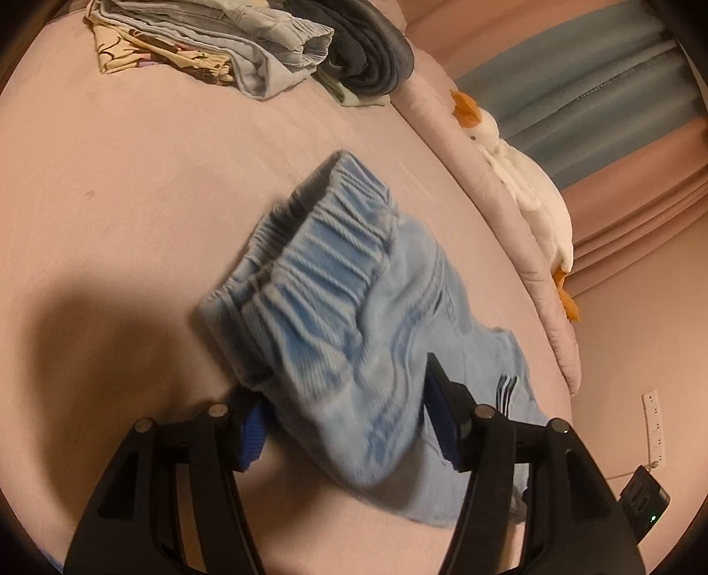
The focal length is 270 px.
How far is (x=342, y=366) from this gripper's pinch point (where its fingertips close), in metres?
0.042

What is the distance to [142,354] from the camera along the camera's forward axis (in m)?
0.073

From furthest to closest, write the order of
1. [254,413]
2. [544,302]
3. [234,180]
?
1. [544,302]
2. [234,180]
3. [254,413]

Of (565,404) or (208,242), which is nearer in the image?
(208,242)

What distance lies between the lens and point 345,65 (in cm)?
23.5

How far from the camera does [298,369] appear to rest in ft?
0.272

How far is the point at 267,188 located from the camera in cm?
14.3

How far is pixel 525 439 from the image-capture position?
63 millimetres

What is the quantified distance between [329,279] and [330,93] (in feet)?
0.924

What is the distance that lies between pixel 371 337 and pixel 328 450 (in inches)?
1.79

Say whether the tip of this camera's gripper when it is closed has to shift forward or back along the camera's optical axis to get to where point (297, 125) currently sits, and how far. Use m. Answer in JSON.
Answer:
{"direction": "forward", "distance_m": 0.055}

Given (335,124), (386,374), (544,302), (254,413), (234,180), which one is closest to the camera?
(254,413)

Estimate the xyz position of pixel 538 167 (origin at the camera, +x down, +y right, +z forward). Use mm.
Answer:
(-397, 600, 671)

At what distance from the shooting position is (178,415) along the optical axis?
7.5 cm

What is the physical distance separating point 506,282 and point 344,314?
0.465m

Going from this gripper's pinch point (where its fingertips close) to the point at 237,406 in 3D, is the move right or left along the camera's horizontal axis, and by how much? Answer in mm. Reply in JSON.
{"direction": "left", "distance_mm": 38}

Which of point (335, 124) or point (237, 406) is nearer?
point (237, 406)

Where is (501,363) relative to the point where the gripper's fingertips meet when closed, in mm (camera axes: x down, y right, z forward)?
(38, 144, 101)

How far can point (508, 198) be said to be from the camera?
527 millimetres

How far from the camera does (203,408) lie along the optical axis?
0.270 feet

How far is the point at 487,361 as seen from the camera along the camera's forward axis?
215mm

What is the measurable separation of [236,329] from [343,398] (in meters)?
0.045

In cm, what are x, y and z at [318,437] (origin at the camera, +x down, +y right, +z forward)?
(5.3, -1.3, 8.7)

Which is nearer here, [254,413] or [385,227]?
[254,413]

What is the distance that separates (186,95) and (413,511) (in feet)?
0.961

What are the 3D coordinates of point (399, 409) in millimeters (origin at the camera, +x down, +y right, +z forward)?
(48, 18, 100)

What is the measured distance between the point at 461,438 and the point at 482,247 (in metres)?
0.416
